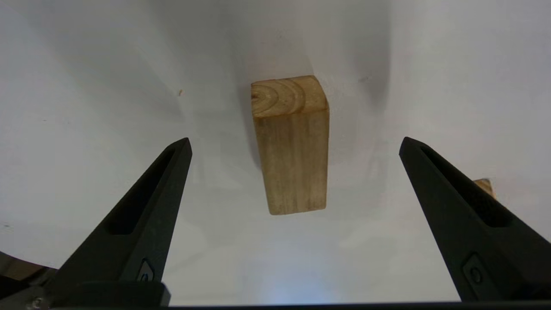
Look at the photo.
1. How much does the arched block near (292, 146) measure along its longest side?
0.064 metres.
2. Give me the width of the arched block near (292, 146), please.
0.029 metres.
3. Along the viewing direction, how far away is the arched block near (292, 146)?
0.113 metres.
